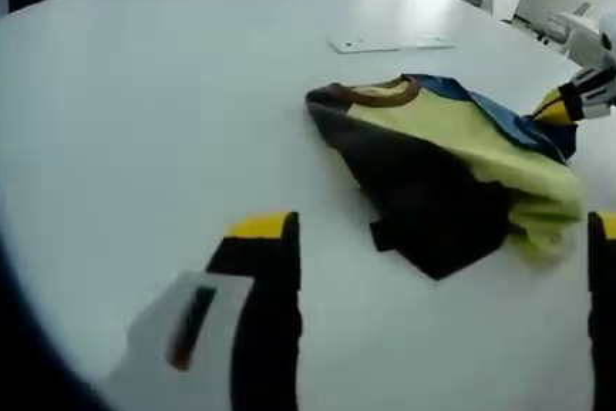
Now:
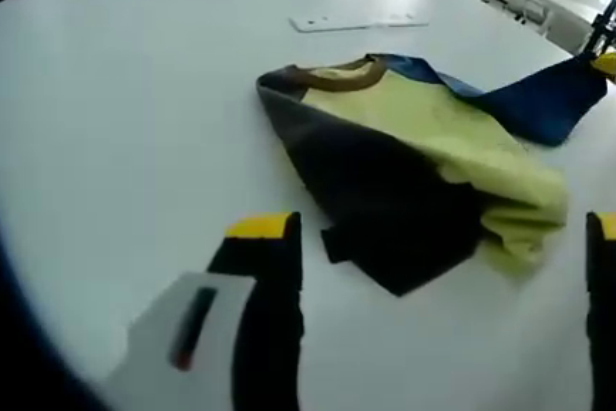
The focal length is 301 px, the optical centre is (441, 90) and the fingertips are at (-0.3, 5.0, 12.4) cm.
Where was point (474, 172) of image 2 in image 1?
[502, 173]
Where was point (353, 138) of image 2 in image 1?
[397, 145]
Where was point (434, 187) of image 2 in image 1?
[468, 185]
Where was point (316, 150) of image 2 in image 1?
[365, 154]
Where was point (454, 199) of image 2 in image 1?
[485, 196]
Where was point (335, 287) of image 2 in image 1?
[377, 274]
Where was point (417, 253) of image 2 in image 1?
[452, 244]
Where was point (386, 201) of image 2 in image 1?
[427, 198]
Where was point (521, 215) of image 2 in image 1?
[544, 210]
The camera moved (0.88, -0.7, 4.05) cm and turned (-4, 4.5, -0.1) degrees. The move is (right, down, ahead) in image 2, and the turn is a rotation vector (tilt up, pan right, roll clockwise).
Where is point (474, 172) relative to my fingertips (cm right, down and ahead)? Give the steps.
Match in image 1: (502, 173)
Lens distortion: small
With the camera's turn undone = (502, 173) rotated by (4, -4.5, 0.1) degrees = (477, 150)
Parallax in y = 150 - 172 = -22 px
Pixels from centre = 150 - 90 = 60 px
Depth = (focal length * move down - pixels from centre * move ahead) / parallax = (301 * (-0.7) - 60 * 4.05) / (-22) = (-210.7 - 243) / (-22) = -453.7 / (-22) = 20.6 cm
Right of the camera: about 2.4 cm
Down from the camera: about 5.8 cm
From the fingertips = (right, down, depth) - fingertips = (2.4, 5.8, 20.6) - (-0.3, 5.0, 12.4) = (2.7, 0.8, 8.2) cm
If I closed now, would that point be between the fingertips? no
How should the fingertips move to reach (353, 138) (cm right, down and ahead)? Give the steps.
Match in image 1: (397, 145)
Lens distortion: too large to triangulate
Depth: about 21.6 cm
Right of the camera: about -6.5 cm
Down from the camera: about 3.6 cm
From the fingertips = (right, down, depth) - fingertips = (-6.5, 3.6, 21.6) - (-0.3, 5.0, 12.4) = (-6.2, -1.4, 9.2) cm
If I closed now, would that point be between the fingertips? no
